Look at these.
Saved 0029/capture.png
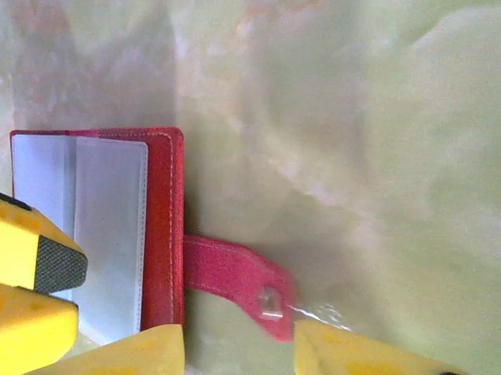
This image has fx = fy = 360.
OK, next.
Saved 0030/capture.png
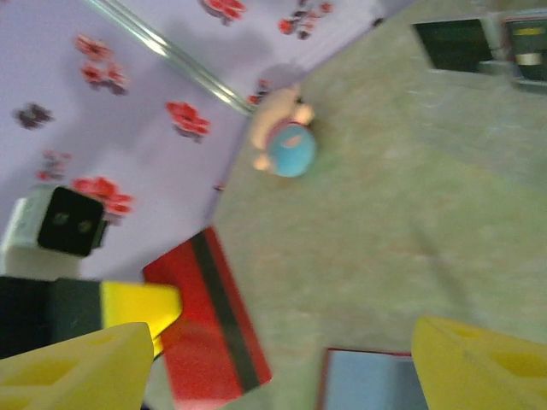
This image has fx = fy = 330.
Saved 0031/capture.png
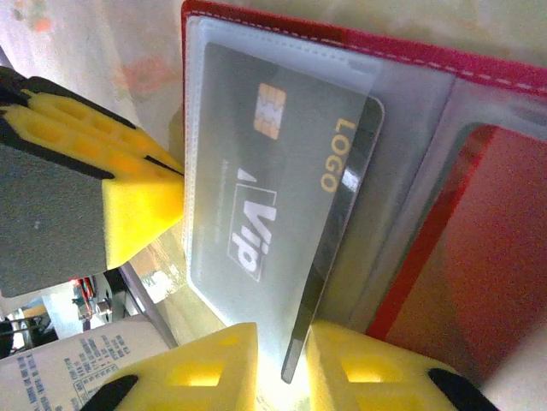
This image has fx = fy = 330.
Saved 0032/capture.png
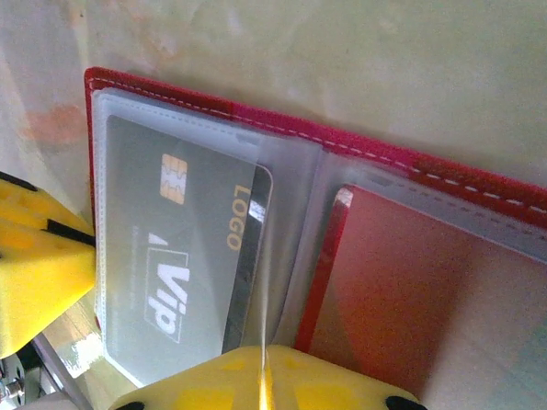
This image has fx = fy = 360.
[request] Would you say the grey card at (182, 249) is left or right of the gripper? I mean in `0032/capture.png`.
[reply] left
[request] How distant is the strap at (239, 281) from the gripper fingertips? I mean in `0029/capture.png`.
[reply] 1.4 in
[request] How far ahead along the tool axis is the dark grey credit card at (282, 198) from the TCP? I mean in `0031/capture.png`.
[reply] 0.3 in
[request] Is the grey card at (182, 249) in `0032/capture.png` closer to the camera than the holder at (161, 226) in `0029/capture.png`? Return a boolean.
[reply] true
